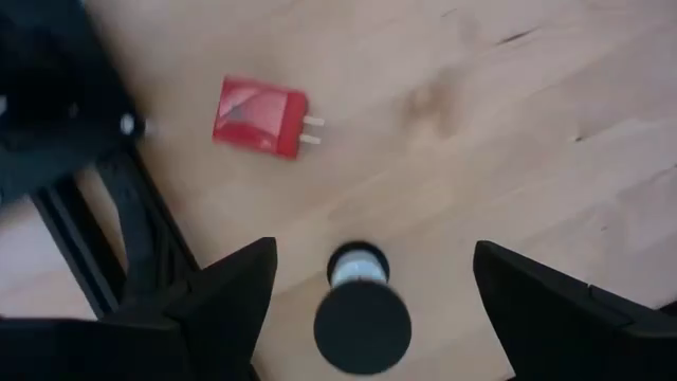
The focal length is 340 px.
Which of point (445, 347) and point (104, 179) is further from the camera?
point (445, 347)

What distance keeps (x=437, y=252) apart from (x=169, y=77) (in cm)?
24.1

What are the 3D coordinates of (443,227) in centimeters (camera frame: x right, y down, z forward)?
(7.8, 2.5, 26.2)

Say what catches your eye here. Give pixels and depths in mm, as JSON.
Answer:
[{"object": "red plug", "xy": [261, 118], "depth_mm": 231}]

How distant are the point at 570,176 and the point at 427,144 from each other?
112mm

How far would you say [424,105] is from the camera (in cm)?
25.4

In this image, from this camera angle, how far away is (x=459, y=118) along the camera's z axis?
25.5cm

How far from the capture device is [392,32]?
0.820ft

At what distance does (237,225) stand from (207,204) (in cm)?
2.8

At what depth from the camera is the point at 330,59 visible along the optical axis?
0.826ft

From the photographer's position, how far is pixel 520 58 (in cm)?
25.1

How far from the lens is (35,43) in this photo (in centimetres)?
22.9

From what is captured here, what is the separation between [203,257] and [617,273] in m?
0.323

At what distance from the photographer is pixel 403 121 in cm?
25.6

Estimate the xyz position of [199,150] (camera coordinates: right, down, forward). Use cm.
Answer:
(-10.7, -3.3, 25.8)

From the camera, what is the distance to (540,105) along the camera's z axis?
0.834 ft
